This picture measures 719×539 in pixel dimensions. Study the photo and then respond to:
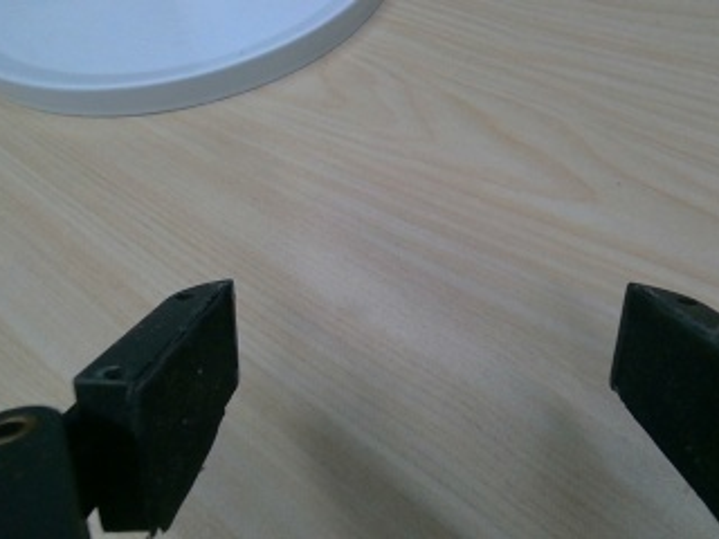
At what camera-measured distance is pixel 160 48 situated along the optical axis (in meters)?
0.20

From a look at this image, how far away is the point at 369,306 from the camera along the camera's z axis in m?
0.13

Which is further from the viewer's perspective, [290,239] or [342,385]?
[290,239]

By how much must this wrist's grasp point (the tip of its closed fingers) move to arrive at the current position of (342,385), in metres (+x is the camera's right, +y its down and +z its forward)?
(-0.017, 0.022, 0.010)

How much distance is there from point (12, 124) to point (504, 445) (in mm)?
210

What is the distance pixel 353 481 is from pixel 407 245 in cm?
6.6

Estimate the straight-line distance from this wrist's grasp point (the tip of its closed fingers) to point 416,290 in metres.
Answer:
0.02

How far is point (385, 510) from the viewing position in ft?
0.34

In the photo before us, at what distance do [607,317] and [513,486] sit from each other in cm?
5.1

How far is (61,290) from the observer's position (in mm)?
146

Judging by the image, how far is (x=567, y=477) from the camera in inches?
4.13

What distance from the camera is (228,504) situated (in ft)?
0.36

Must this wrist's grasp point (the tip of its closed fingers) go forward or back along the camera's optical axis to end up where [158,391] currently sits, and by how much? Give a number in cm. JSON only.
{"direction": "back", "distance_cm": 4.7}

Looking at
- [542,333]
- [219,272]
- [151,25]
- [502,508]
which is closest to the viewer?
[502,508]

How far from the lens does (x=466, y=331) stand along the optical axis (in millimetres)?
127

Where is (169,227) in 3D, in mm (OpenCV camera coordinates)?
(-60, -13, 156)

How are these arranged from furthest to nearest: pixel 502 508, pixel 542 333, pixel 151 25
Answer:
pixel 151 25 → pixel 542 333 → pixel 502 508

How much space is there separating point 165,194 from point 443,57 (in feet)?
0.39

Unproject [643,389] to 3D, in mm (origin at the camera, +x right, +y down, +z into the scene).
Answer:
(48, 20, 80)

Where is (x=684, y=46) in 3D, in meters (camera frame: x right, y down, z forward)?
(0.126, -0.087, 0.184)

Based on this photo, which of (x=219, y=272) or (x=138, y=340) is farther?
(x=219, y=272)

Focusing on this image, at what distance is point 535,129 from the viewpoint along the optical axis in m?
0.17

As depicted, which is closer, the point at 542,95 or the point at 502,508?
the point at 502,508

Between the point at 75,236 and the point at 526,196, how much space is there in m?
0.14

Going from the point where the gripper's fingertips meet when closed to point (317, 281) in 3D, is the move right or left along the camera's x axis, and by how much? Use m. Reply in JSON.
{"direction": "left", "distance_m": 0.025}

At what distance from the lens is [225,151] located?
174 millimetres

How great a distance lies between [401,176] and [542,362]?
0.07 m
